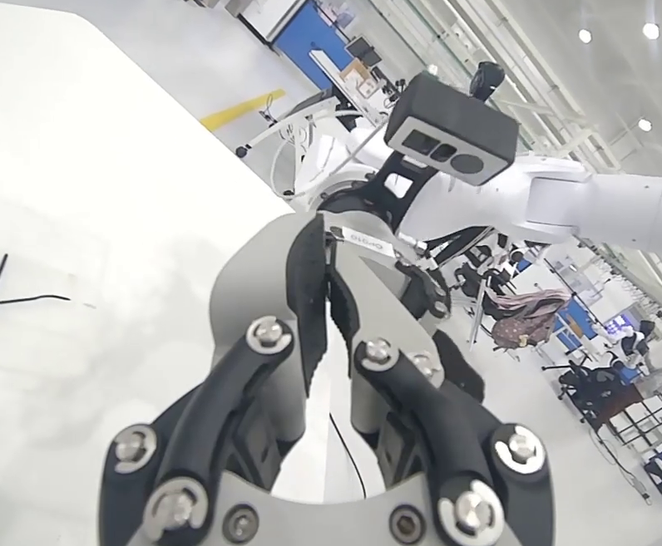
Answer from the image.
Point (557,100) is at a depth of 5.35 m.
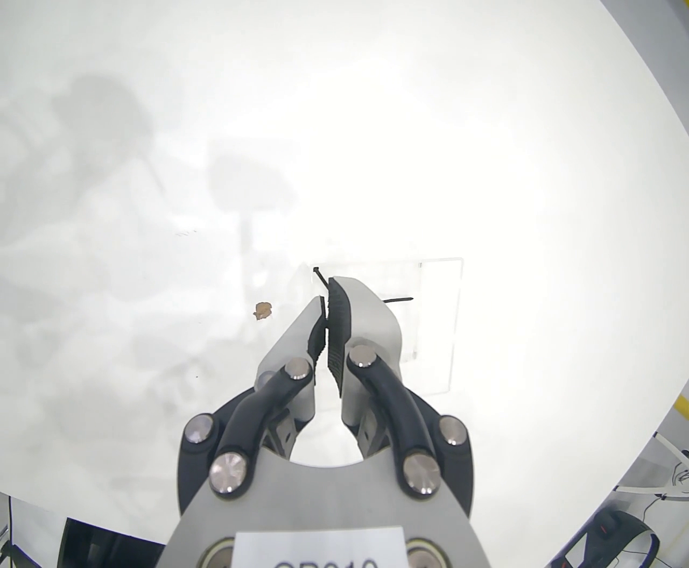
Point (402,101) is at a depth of 0.17 m.
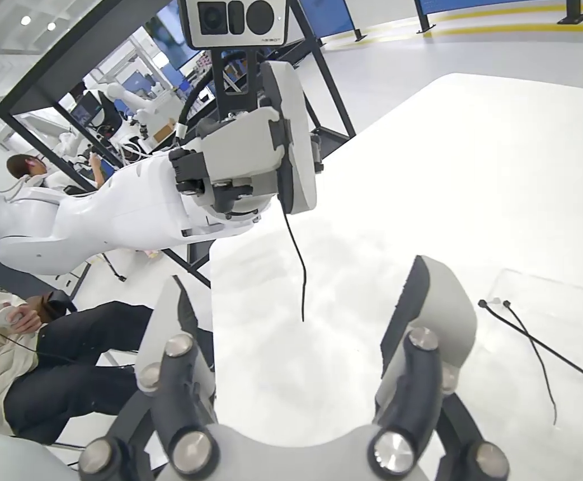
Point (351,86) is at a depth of 2.51 m.
